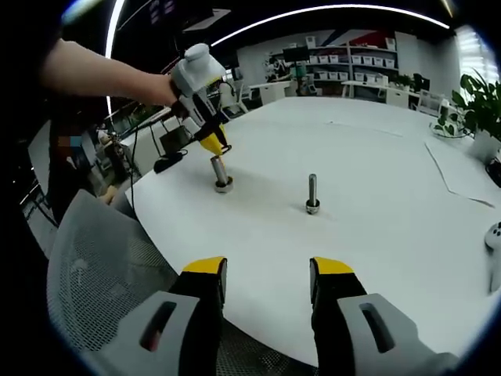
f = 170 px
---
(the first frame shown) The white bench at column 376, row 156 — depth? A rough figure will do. 30 cm.
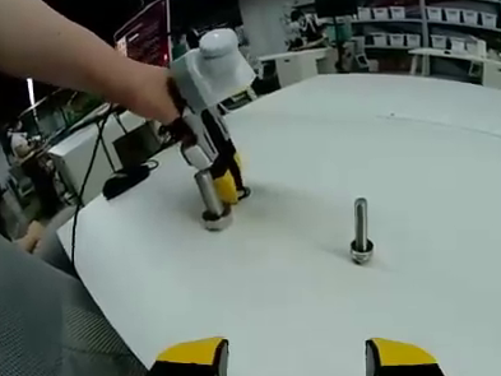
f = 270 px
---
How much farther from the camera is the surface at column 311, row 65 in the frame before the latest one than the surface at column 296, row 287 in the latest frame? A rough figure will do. 361 cm.
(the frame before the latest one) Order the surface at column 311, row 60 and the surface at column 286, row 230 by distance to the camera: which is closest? The surface at column 286, row 230.
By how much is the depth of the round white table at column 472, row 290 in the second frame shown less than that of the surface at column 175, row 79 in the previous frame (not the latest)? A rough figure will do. 5 cm.
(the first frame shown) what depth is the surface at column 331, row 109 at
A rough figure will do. 66 cm.
